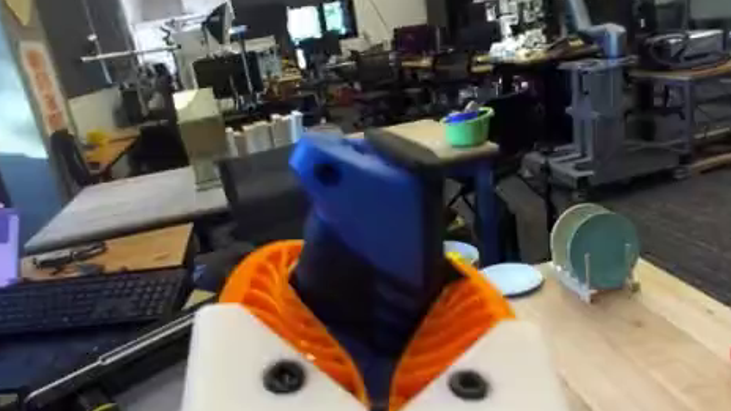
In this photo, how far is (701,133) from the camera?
13.882 feet

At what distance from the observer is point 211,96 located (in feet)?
8.504

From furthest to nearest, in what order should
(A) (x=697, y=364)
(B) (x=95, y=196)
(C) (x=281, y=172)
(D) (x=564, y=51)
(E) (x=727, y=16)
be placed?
(E) (x=727, y=16) > (D) (x=564, y=51) > (B) (x=95, y=196) > (C) (x=281, y=172) > (A) (x=697, y=364)

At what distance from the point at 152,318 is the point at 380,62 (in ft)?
16.486

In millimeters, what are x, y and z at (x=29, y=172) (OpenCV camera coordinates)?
(-1634, -159, 2815)

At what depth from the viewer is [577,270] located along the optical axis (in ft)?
2.791

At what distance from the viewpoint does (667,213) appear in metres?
3.371

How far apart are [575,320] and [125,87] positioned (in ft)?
17.470

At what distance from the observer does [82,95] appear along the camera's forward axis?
5.050 meters

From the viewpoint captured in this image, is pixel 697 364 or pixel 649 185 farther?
pixel 649 185

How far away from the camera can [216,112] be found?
2.510 meters

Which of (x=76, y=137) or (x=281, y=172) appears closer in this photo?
(x=281, y=172)

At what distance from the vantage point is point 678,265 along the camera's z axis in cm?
273.7

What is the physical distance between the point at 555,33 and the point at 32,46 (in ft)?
12.510

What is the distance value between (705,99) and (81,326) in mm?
4817

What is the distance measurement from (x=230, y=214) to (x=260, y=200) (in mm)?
118

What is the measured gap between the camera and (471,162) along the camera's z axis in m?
2.428

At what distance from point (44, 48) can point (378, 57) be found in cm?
324.1

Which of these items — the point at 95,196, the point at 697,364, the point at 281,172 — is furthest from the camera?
the point at 95,196

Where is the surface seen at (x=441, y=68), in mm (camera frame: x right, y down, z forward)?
(693, -1245, 5276)

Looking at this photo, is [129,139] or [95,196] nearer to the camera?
[95,196]

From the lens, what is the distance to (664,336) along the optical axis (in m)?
0.730

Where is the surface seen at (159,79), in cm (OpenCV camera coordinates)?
(-186.7, -114.3, 528.8)
